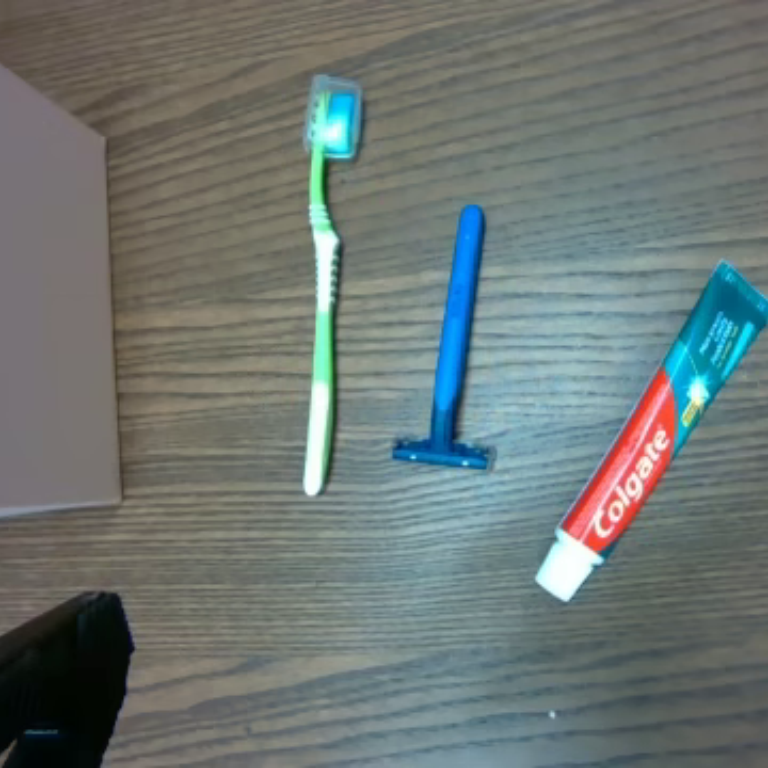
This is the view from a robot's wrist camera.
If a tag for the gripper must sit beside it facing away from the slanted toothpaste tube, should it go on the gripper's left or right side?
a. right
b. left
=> b.
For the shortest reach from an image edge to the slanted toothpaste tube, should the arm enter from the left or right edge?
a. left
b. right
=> b.
